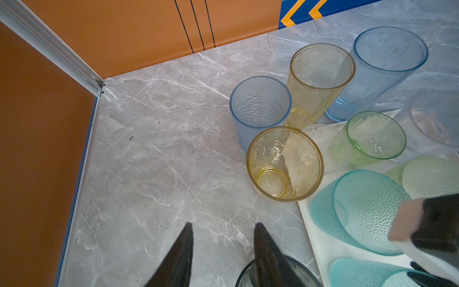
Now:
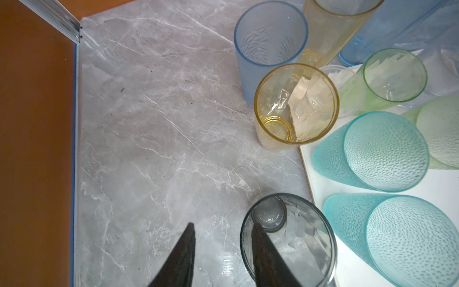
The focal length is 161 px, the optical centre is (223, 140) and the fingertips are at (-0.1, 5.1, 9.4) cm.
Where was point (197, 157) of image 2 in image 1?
[195, 205]
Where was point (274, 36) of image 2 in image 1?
[266, 99]
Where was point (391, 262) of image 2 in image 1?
out of view
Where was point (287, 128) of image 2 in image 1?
[284, 179]
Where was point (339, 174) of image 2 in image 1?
[335, 232]
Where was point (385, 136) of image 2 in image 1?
[376, 192]
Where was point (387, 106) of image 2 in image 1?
[375, 161]
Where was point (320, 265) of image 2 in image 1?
out of view
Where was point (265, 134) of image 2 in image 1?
[258, 189]
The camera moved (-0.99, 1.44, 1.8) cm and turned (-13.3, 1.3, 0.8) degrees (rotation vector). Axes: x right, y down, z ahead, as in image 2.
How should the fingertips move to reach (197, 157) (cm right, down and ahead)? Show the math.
Match in image 1: (195, 205)
Lens distortion: small
Corrected for the turn = (195, 205) rotated by (13.3, -1.3, -0.8) degrees = (194, 165)
Parallax in y = 165 - 157 = 8 px, too small to triangulate
Estimated depth ≈ 31.6 cm
Right of the camera ≈ -5.3 cm
Down from the camera ≈ 3.0 cm
From the fingertips = (right, down, depth) - fingertips = (-5.3, 3.0, 31.6) - (-0.1, 5.1, 9.4) = (-5.2, -2.1, 22.2) cm
Between the fingers? no
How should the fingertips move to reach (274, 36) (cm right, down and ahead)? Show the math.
Match in image 1: (266, 99)
Lens distortion: small, but non-square pixels can throw off triangulation
Estimated depth ≈ 22.9 cm
Right of the camera ≈ 7.3 cm
Down from the camera ≈ -13.9 cm
From the fingertips = (right, down, depth) - fingertips = (7.3, -13.9, 22.9) - (-0.1, 5.1, 9.4) = (7.4, -19.0, 13.5) cm
Between the fingers? no
